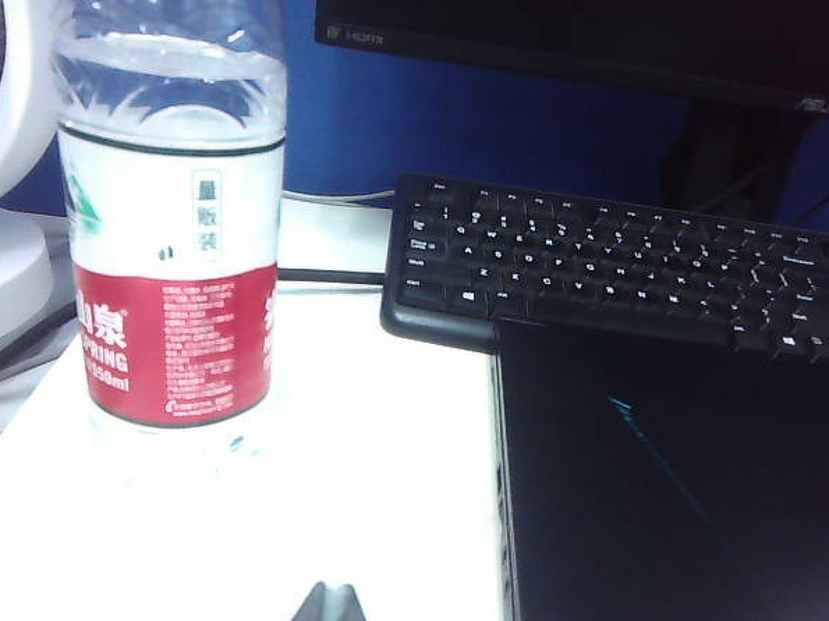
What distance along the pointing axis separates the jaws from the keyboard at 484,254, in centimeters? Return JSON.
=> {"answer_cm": 29.9}
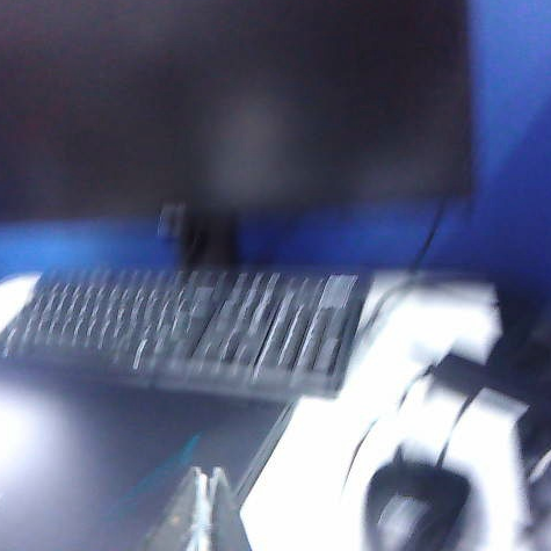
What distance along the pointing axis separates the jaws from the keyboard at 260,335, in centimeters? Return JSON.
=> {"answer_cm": 34.5}
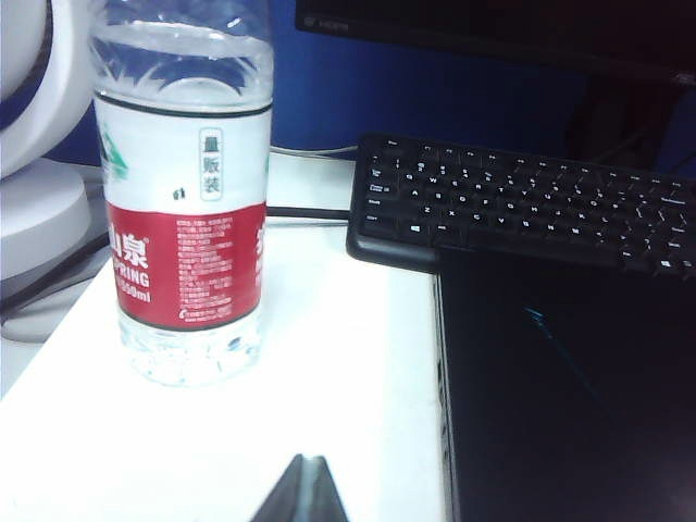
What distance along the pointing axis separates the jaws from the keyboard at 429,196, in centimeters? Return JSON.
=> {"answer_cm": 29.9}
